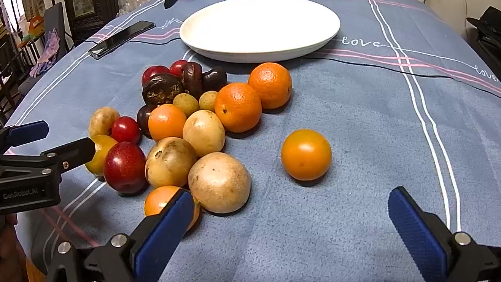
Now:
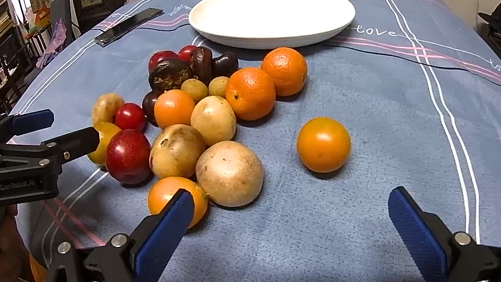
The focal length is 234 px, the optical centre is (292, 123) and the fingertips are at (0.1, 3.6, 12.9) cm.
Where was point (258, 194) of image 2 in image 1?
[246, 201]
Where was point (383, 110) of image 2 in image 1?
[365, 121]
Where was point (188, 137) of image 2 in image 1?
[180, 149]
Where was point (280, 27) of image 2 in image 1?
[267, 40]
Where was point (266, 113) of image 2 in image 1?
[253, 126]
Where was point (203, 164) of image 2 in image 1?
[194, 174]
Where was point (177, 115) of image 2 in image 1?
[169, 128]
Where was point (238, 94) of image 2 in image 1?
[226, 109]
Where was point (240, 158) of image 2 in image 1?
[229, 169]
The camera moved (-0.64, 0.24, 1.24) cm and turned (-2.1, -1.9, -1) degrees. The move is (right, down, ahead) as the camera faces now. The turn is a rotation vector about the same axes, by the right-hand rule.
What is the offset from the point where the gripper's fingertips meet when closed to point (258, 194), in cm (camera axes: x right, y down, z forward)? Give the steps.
Match in image 1: (246, 201)
Lens distortion: small
With the camera's turn undone = (246, 201) rotated by (2.1, 1.9, 1) degrees = (253, 190)
Parallax in x = 253 − 258 = -5 px, too small to triangulate
Depth ≈ 14.6 cm
Right of the camera ≈ -2.2 cm
Down from the camera ≈ 4.6 cm
From the fingertips = (right, down, depth) − fingertips = (-2.2, 4.6, 14.6) − (0.1, 3.6, 12.9) = (-2.3, 1.0, 1.7) cm
If I closed now, would that point be between the fingertips? maybe
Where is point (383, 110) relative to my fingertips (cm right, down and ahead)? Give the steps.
Match in image 1: (365, 121)
Lens distortion: small
With the camera's turn undone = (365, 121) rotated by (2.1, 1.9, 1) degrees = (374, 114)
Parallax in x = 374 − 383 = -9 px, too small to triangulate
Depth ≈ 21.1 cm
Right of the camera ≈ 8.7 cm
Down from the camera ≈ -1.1 cm
From the fingertips = (right, down, depth) − fingertips = (8.7, -1.1, 21.1) − (0.1, 3.6, 12.9) = (8.6, -4.7, 8.2) cm
If I closed now, would that point be between the fingertips? no
